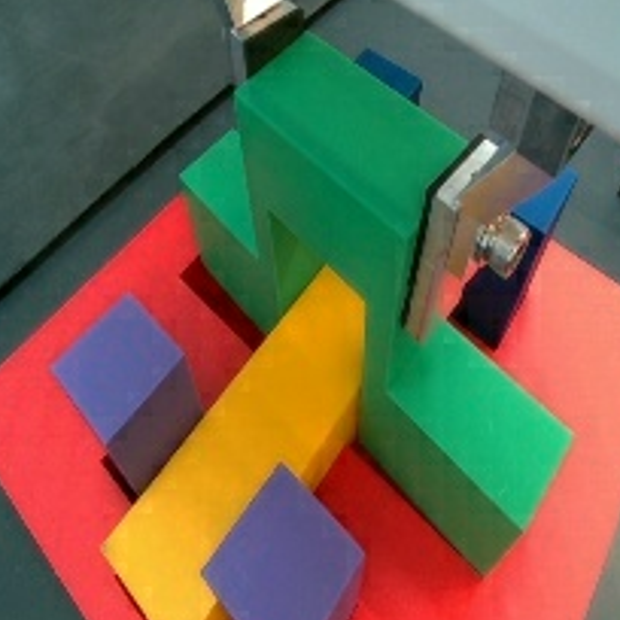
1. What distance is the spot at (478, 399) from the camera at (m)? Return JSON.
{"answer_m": 0.150}
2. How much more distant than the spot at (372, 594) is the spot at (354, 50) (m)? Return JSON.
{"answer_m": 0.245}
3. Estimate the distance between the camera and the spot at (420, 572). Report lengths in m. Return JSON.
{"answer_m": 0.169}
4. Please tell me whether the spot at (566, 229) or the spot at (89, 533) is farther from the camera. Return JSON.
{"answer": "spot at (566, 229)"}
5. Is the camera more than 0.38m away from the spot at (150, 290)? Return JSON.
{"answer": false}
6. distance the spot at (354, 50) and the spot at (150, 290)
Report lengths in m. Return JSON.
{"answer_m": 0.269}
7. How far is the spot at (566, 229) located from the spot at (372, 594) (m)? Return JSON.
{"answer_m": 0.239}
